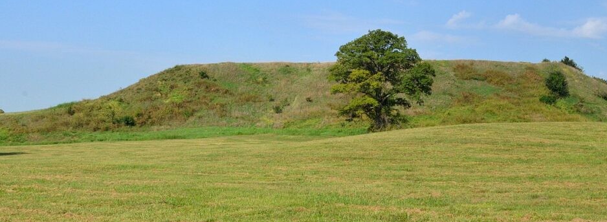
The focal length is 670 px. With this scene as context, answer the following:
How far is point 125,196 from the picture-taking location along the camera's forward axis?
18181 mm

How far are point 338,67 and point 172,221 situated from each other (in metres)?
43.4

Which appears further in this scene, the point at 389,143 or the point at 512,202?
the point at 389,143

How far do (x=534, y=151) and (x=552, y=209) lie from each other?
50.0ft

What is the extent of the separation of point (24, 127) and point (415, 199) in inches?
2475

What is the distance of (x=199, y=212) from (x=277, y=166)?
476 inches

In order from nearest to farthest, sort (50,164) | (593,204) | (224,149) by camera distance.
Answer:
(593,204) < (50,164) < (224,149)

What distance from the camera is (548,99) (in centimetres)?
6917

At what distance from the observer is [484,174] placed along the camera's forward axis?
22.6 meters

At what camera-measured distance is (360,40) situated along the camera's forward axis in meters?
56.4

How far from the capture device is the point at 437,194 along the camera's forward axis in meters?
17.8

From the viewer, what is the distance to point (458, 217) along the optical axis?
13949mm

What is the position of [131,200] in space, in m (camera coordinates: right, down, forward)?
(-4.32, 2.25, 17.35)

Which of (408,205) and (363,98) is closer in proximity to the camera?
(408,205)

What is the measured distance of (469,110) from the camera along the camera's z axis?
214ft

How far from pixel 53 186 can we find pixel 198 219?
855 centimetres

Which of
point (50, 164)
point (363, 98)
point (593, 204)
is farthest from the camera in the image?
point (363, 98)

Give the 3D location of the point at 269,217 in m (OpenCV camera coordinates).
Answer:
(-0.71, 2.26, 14.41)

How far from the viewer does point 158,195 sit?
60.0 ft

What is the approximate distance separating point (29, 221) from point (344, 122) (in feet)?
169

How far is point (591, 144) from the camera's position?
31417mm

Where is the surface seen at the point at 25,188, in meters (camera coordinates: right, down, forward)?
(-8.23, 2.27, 20.61)

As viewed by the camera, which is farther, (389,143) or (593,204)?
(389,143)
